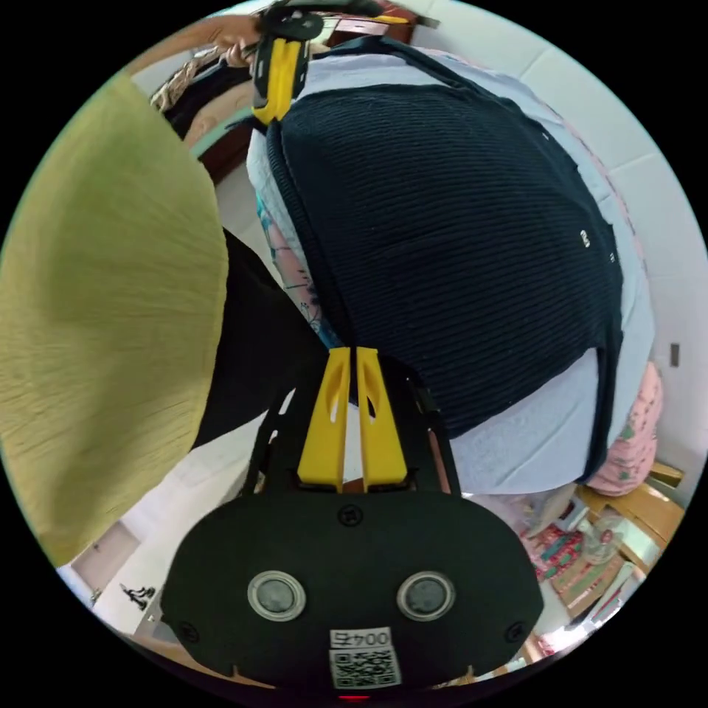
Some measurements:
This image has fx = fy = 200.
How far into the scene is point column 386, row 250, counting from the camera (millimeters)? Point column 386, row 250 is at a depth of 198 mm.
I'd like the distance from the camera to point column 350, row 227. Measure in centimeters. Point column 350, row 227 appears at a camera distance of 19.6 cm.
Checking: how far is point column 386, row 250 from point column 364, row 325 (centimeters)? A string stretched from point column 386, row 250 to point column 364, row 325 would measure 8.5 cm.
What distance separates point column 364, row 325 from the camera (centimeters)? In this image, the depth of point column 364, row 325 is roughly 20.2 cm.
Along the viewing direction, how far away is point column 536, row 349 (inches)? In this image, the depth of point column 536, row 349 is roughly 8.3 in.
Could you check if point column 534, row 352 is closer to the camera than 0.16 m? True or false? False.
